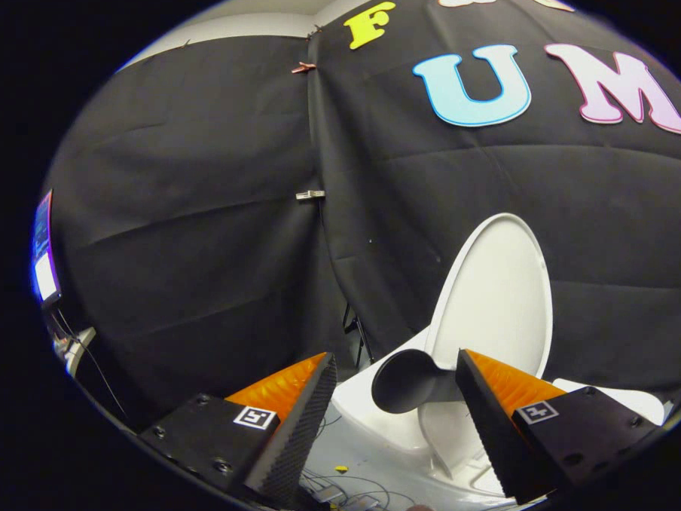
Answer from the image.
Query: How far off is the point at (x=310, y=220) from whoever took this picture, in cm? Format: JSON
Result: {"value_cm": 91.5}
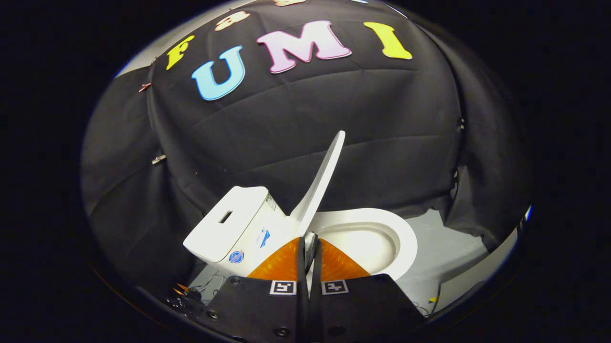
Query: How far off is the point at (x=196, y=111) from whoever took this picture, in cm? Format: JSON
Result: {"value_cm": 57.3}
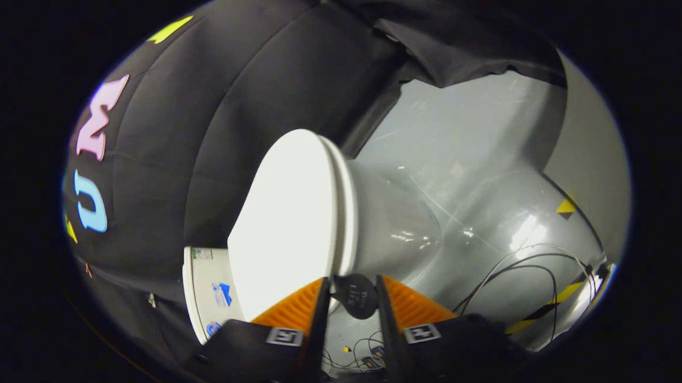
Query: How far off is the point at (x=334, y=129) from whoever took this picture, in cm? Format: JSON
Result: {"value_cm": 60.4}
